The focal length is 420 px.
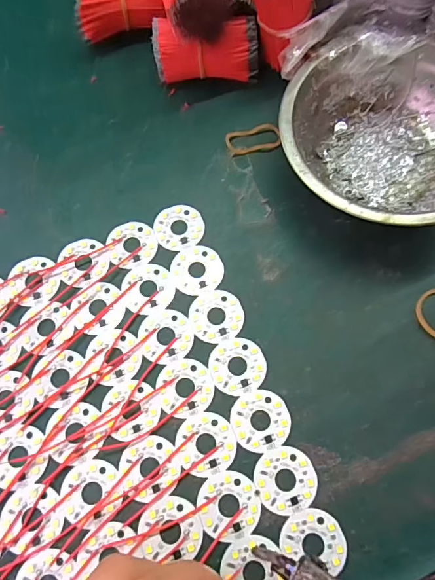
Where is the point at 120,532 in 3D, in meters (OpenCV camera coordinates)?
(-0.047, 0.118, 0.203)

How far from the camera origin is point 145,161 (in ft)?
0.902

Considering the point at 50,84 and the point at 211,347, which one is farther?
the point at 50,84

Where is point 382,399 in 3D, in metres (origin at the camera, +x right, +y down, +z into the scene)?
(0.087, 0.058, 0.220)

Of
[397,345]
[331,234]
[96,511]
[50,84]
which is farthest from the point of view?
[50,84]

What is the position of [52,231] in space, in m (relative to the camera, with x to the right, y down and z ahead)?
(-0.103, -0.036, 0.258)

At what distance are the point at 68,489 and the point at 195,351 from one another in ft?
0.310

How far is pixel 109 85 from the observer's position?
29.6 cm

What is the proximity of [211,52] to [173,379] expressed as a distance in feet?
0.694

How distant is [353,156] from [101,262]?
0.173 metres

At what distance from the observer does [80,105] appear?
29.0cm

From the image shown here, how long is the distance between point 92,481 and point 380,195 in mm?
232

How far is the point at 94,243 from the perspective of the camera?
0.255m

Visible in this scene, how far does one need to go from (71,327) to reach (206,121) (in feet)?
0.541

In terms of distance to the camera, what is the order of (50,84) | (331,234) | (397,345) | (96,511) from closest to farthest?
(96,511), (397,345), (331,234), (50,84)

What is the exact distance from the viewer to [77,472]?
0.211 m

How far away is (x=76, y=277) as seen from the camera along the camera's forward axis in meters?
0.248

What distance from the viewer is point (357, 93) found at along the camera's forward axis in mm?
274

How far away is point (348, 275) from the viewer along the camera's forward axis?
0.808 feet

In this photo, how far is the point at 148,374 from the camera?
8.97 inches

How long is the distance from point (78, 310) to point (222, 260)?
89 millimetres

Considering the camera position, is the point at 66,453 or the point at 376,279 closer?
the point at 66,453

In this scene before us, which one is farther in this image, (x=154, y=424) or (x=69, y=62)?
(x=69, y=62)
